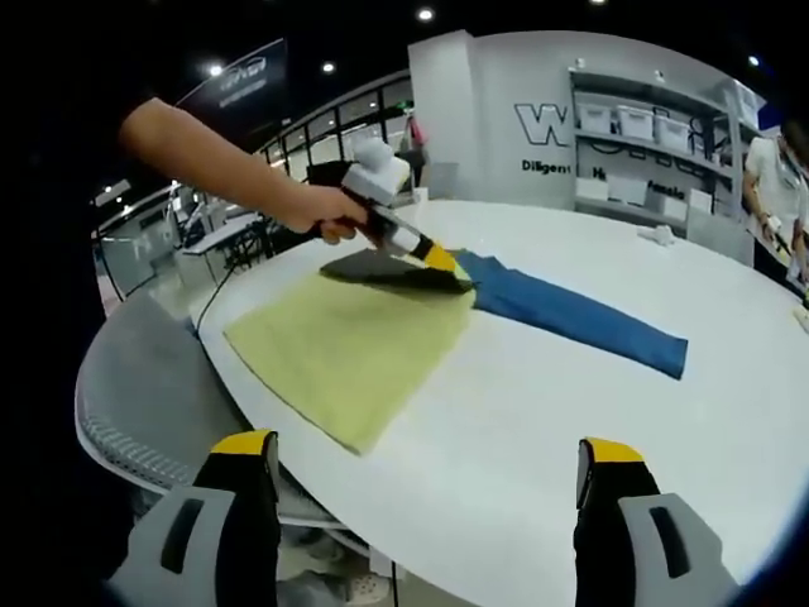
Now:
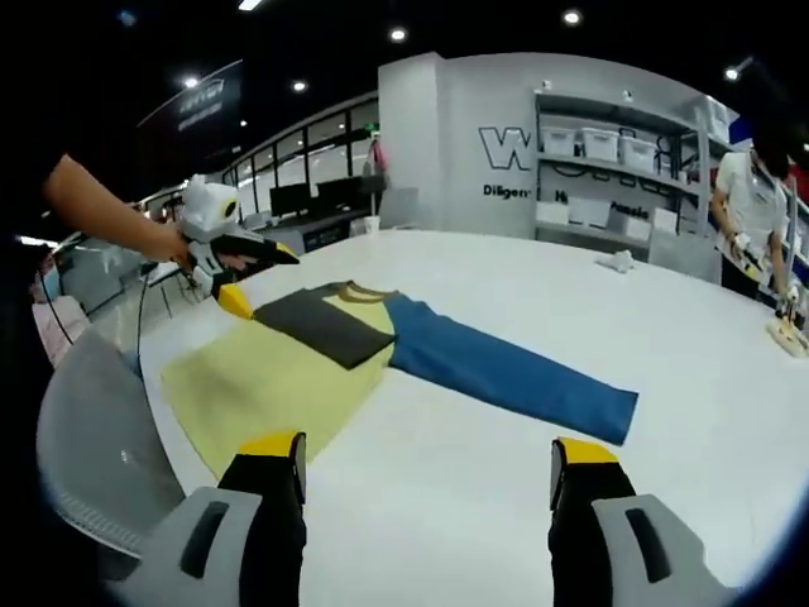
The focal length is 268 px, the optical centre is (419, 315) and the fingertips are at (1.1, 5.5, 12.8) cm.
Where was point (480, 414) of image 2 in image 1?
[564, 347]
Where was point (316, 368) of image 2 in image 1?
[403, 312]
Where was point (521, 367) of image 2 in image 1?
[592, 311]
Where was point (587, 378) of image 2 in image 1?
[645, 325]
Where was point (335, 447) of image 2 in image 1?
[426, 389]
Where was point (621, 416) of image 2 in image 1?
[676, 356]
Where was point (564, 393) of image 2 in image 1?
[629, 334]
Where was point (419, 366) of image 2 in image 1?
[503, 307]
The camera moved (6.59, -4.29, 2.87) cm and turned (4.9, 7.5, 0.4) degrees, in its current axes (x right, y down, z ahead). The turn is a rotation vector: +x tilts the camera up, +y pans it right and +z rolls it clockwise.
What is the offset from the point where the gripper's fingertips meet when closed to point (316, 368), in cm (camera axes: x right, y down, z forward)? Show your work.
Same point in image 1: (403, 312)
Lens distortion: too large to triangulate
Estimated depth ≈ 33.2 cm
Right of the camera ≈ -13.6 cm
Down from the camera ≈ 7.0 cm
From the fingertips = (right, down, depth) - fingertips = (-13.6, 7.0, 33.2) - (1.1, 5.5, 12.8) = (-14.7, 1.5, 20.4) cm
Between the fingers? no
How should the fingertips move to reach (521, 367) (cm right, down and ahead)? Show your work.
Same point in image 1: (592, 311)
Lens distortion: too large to triangulate
Estimated depth ≈ 31.4 cm
Right of the camera ≈ 12.8 cm
Down from the camera ≈ 6.4 cm
From the fingertips = (right, down, depth) - fingertips = (12.8, 6.4, 31.4) - (1.1, 5.5, 12.8) = (11.7, 0.9, 18.6) cm
Between the fingers? no
